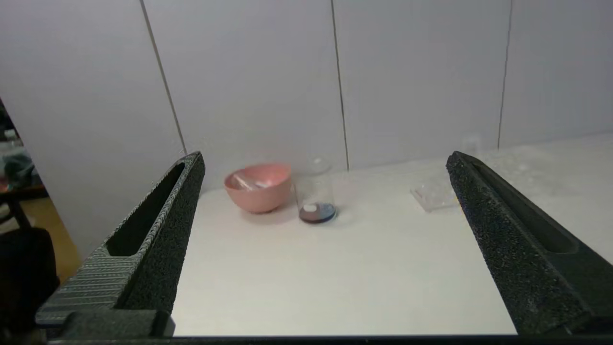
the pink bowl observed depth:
60.2 centimetres
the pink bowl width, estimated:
13.3 centimetres
